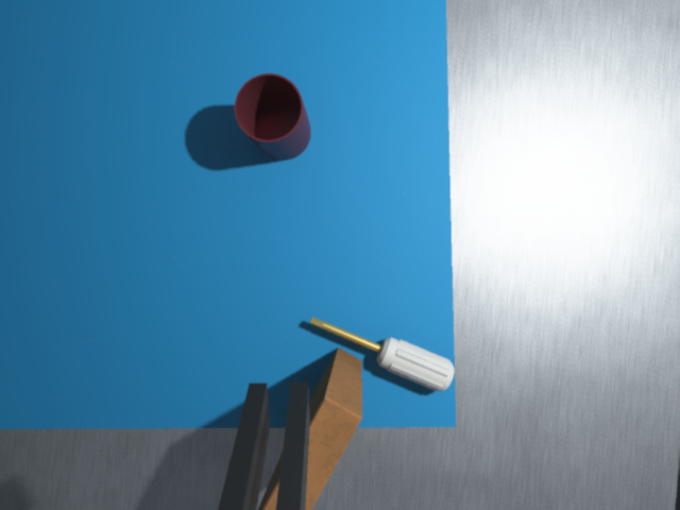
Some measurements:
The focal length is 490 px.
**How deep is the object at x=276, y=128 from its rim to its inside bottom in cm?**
5.6

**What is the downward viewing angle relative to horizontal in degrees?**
87

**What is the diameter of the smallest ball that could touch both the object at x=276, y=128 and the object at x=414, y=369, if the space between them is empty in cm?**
12.5

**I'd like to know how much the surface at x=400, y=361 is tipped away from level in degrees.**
7

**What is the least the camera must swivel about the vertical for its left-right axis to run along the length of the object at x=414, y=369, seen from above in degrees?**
22

